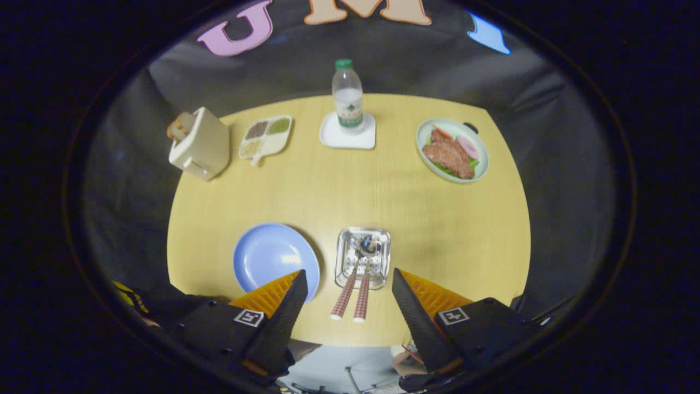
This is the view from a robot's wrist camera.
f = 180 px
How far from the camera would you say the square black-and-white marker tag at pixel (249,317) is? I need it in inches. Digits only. 2.3
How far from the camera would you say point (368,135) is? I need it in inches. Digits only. 16.3
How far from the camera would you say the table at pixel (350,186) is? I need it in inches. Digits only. 15.0
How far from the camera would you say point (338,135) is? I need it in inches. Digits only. 16.6
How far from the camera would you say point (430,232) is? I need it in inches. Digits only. 13.3
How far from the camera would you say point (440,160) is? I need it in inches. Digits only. 14.0
